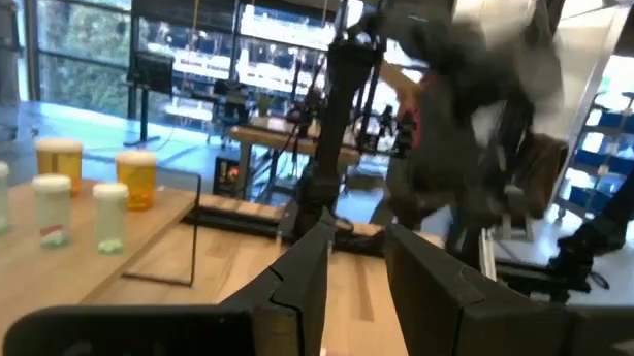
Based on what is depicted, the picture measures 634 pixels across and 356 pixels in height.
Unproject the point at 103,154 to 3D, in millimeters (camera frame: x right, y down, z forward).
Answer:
(-2171, -242, 3433)

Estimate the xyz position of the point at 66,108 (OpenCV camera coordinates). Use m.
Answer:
(-3.210, -0.887, 4.328)

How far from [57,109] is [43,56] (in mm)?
647

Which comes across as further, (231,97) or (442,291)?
(231,97)

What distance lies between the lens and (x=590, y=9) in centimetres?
374.8

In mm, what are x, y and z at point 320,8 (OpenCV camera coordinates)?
(44, -1974, 3901)

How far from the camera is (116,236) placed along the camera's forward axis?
31.6 centimetres

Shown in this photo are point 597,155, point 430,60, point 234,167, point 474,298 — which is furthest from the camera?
point 597,155

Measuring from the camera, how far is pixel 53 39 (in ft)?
13.252

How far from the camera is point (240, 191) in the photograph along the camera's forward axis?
2141mm

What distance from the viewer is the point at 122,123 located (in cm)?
431.2

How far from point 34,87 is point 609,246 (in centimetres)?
552.6

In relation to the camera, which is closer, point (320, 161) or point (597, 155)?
point (320, 161)

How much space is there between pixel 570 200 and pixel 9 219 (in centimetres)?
540.6

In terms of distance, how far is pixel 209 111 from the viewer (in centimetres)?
408.9

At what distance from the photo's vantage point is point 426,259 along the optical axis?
7.7 cm

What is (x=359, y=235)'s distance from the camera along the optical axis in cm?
76.6

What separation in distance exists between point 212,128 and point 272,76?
0.971 metres

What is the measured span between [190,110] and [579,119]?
4.843 meters

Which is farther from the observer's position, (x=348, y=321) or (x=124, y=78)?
(x=124, y=78)

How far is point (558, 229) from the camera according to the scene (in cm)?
373.4

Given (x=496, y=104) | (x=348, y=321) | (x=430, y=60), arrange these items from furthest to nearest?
(x=348, y=321) > (x=430, y=60) > (x=496, y=104)

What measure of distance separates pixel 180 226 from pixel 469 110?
1.991 ft
